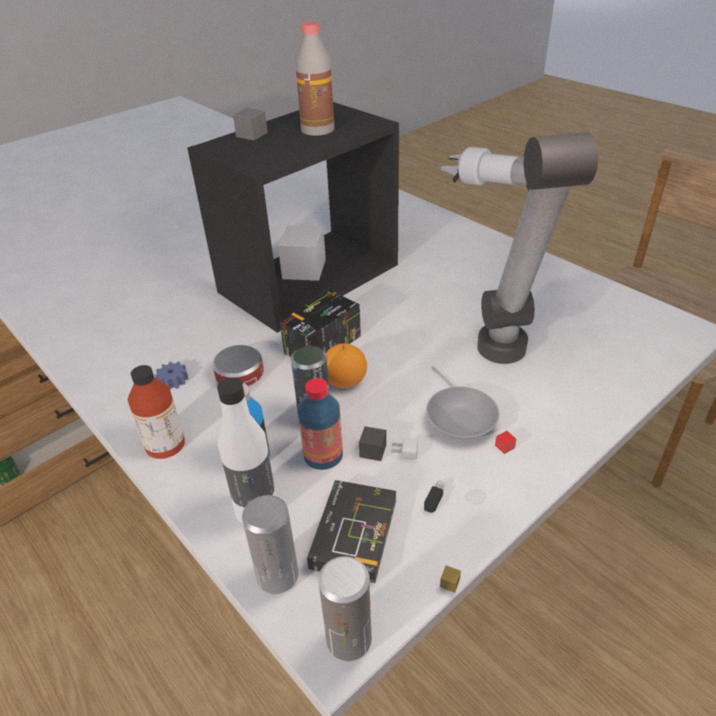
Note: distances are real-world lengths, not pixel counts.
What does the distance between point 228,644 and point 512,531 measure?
1080mm

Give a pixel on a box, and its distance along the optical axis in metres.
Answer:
(302, 253), 1.275 metres

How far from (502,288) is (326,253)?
0.495 m

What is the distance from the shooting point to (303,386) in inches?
37.12

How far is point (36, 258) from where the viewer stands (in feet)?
4.765

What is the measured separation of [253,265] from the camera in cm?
114.6

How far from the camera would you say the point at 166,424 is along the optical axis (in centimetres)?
93.5

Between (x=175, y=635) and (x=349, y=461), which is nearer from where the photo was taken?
(x=349, y=461)

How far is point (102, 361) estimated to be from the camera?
115.7 cm

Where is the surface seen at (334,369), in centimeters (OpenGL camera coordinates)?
(-3.9, -1.9, -103.7)

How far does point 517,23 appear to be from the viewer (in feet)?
15.222

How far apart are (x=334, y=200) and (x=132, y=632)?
1.225m

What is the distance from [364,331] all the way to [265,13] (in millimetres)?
2659

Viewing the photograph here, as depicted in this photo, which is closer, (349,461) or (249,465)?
(249,465)

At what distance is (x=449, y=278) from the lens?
1328 millimetres

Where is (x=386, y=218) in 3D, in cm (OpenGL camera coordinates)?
(6.0, 28.6, -131.0)

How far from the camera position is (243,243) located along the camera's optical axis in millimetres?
1136

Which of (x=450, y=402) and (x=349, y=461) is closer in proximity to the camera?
(x=349, y=461)
